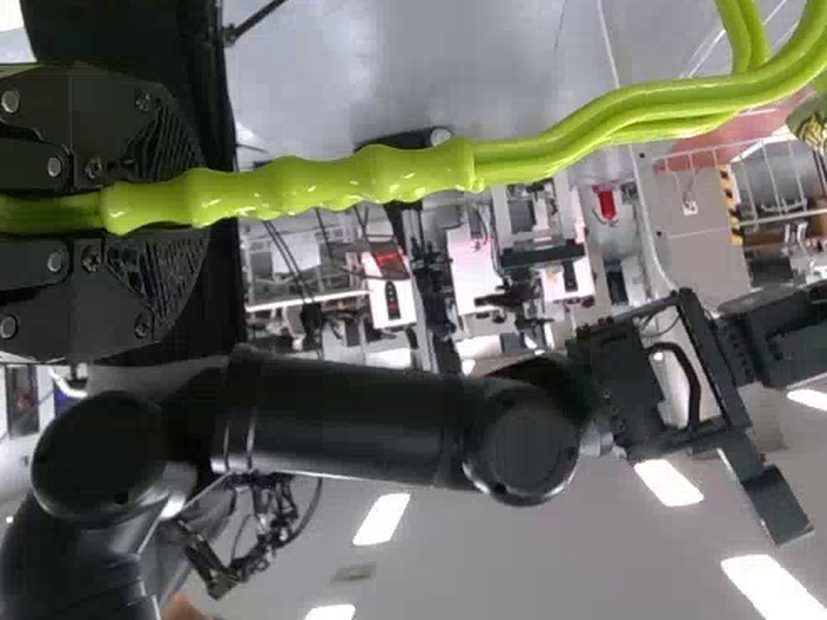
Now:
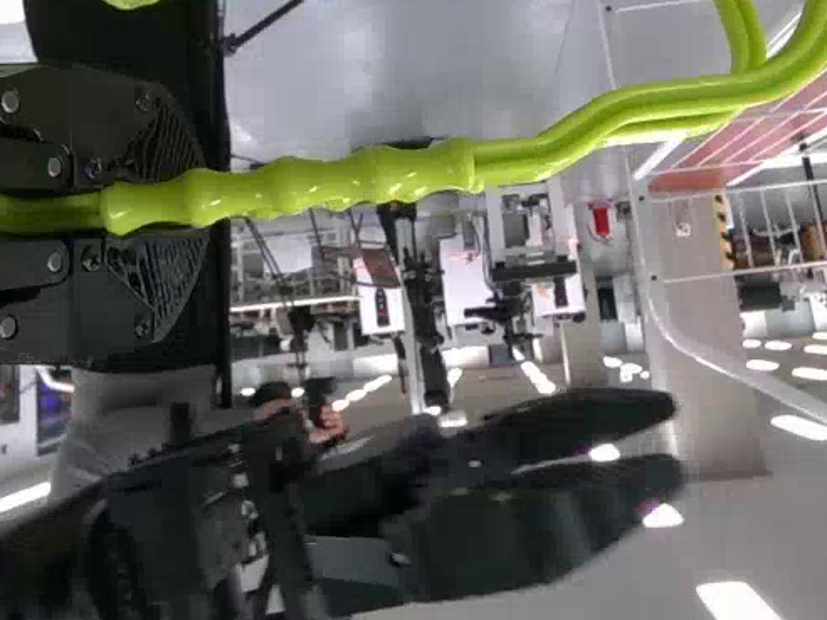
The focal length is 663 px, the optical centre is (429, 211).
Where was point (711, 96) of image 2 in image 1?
moved
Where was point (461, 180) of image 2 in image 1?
moved
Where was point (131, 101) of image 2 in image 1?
on the gripper
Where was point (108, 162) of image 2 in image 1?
on the gripper
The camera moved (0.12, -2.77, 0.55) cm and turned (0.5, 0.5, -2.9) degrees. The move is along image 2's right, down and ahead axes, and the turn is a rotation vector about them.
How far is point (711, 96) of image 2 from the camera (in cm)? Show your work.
Match in image 1: it moved, so can't triangulate
Depth by eye ~ 17.8 cm
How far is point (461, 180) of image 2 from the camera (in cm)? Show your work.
Match in image 1: it moved, so can't triangulate
Depth by eye ~ 17.4 cm
